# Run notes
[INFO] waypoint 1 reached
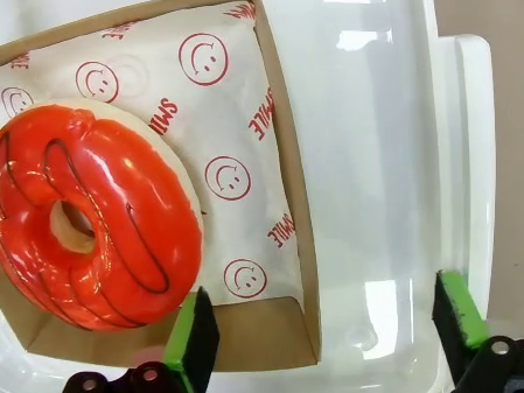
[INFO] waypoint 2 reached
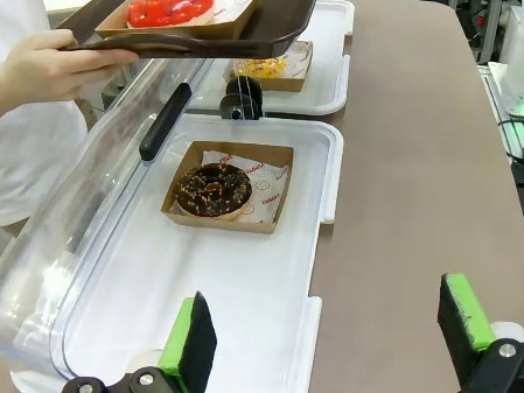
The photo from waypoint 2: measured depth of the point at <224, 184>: 0.52 metres
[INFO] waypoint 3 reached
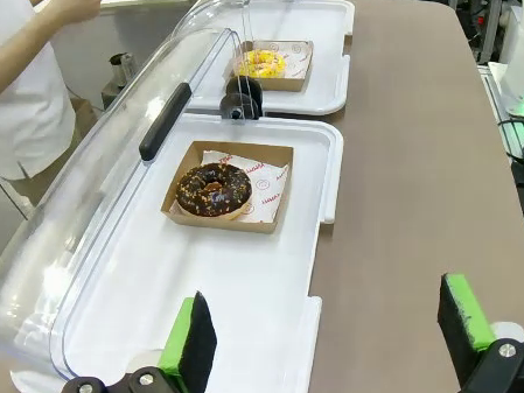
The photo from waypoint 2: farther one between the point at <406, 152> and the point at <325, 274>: the point at <406, 152>
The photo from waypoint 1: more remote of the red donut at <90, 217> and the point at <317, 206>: the point at <317, 206>
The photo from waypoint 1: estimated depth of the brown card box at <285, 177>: 0.15 metres
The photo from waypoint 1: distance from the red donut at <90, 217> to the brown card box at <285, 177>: 0.07 metres
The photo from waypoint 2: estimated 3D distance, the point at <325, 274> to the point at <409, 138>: 0.27 metres
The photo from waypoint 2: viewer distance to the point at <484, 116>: 0.62 metres
